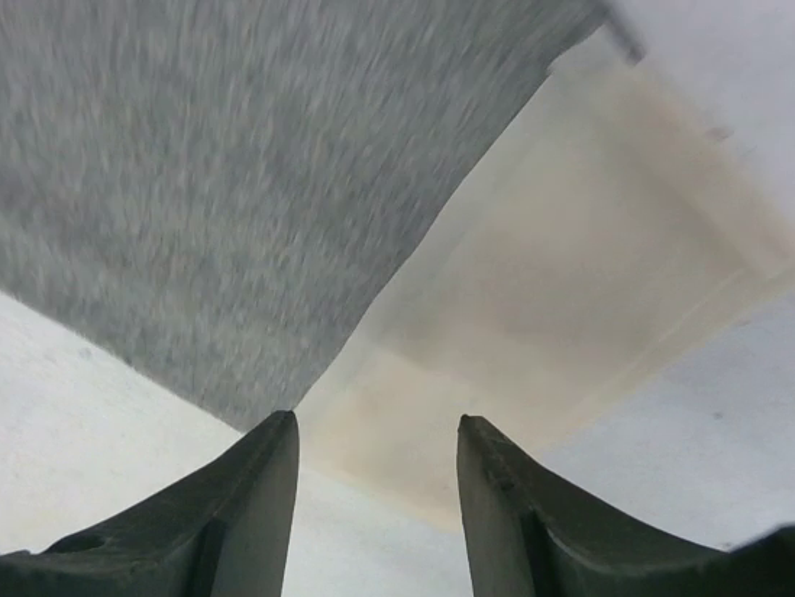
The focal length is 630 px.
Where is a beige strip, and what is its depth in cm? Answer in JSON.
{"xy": [607, 245], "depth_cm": 16.3}
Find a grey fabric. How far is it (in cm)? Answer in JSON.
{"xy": [181, 163], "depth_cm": 16.0}
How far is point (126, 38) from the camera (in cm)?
14.3
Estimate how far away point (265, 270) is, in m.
0.177
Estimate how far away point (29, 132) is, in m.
0.159
